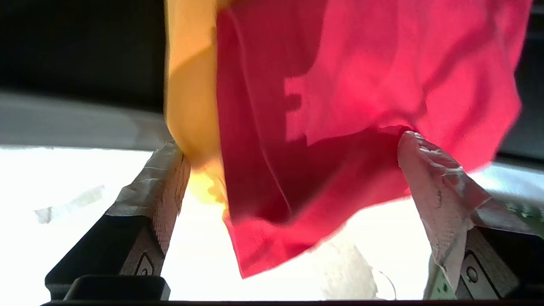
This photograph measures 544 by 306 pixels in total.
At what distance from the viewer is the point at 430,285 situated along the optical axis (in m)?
0.630

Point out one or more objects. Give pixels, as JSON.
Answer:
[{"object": "yellow-orange garment", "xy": [189, 85]}, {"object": "pink-red garment", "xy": [340, 106]}]
